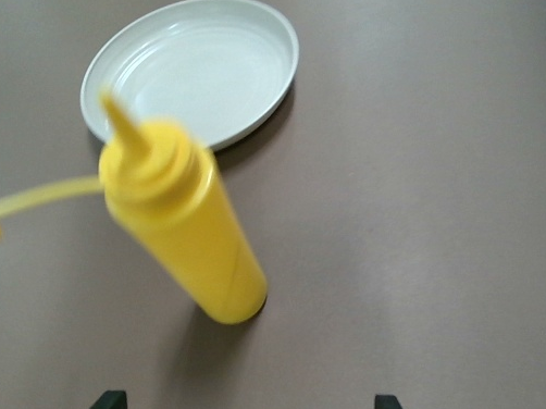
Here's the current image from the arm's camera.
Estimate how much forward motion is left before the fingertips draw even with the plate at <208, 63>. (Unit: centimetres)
25.7
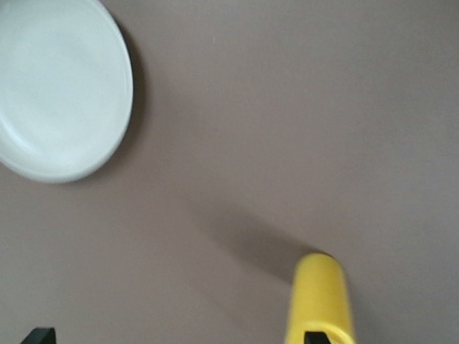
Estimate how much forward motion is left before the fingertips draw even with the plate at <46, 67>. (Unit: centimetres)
29.4
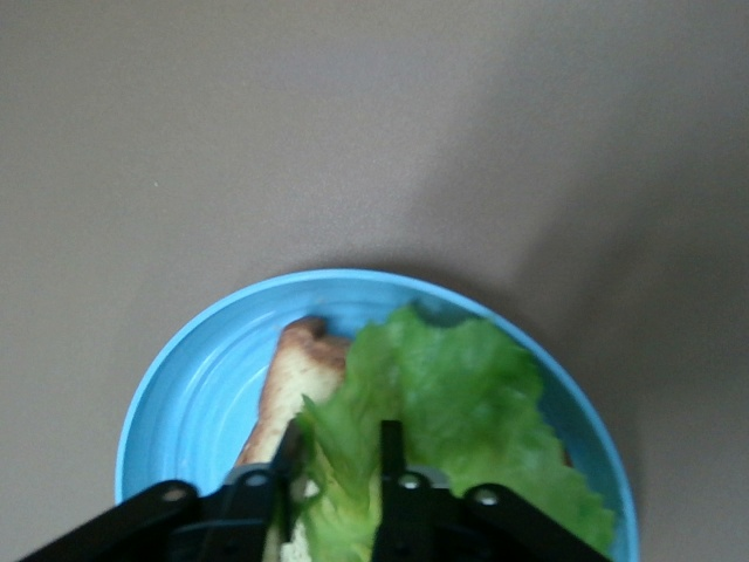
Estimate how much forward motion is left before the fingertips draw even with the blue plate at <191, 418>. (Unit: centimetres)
4.5
